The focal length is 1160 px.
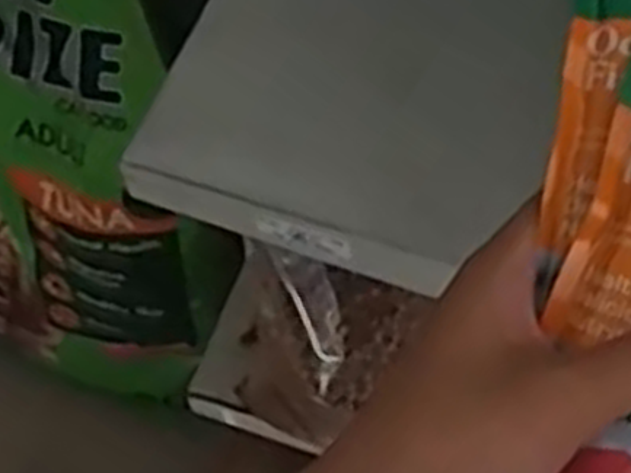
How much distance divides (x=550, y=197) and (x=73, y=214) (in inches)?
35.16

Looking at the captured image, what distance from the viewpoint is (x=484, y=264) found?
0.297 m

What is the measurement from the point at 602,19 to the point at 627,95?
2.3cm

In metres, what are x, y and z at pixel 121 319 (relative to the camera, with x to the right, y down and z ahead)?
(-0.204, 0.089, 1.250)

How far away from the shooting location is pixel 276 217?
578 mm

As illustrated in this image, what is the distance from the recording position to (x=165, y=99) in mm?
626

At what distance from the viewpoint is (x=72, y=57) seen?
1.066 metres

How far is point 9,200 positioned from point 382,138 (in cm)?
64.4

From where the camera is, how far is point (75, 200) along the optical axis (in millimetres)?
1133

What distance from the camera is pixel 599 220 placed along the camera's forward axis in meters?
0.287

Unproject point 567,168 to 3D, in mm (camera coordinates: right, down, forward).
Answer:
(66, -18, 299)

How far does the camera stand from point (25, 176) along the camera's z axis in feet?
3.798

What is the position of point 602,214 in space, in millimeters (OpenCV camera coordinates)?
(73, -6, 287)

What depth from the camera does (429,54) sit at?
2.167ft

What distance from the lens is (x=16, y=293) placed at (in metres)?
1.310
